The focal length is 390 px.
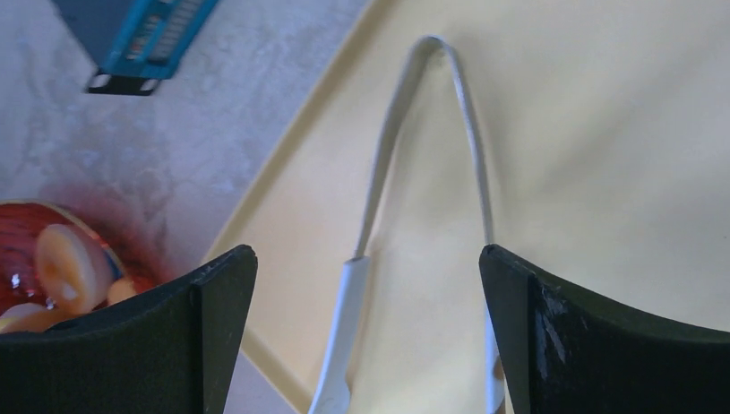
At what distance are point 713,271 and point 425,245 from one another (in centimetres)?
12.0

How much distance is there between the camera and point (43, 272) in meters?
0.294

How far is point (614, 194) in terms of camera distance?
0.161 m

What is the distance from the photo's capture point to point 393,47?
0.611 ft

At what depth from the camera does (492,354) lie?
196mm

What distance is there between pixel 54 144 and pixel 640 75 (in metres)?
0.394

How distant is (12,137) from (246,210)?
0.252m

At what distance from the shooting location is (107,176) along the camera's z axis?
0.295m

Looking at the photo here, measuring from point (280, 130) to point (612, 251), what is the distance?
7.01 inches

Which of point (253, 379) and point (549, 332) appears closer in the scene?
point (549, 332)

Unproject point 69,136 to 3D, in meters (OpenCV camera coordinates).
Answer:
(-0.230, -0.055, 0.304)

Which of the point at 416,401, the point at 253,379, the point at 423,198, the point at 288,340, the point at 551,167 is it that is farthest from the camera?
the point at 253,379

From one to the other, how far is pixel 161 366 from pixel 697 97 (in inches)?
7.55

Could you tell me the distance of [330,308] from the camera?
23.5 centimetres

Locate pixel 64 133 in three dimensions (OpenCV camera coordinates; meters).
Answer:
(-0.236, -0.057, 0.306)

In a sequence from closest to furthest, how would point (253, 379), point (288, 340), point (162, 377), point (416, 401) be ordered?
point (162, 377), point (416, 401), point (288, 340), point (253, 379)

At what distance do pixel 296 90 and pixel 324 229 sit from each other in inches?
3.10

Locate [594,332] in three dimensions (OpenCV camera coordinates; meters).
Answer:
(0.040, 0.022, 0.067)

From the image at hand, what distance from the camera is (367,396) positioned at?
0.237m

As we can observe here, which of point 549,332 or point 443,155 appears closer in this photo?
point 549,332

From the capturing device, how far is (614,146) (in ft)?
0.515

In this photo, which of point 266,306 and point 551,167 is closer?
point 551,167

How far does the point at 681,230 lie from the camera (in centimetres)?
15.4
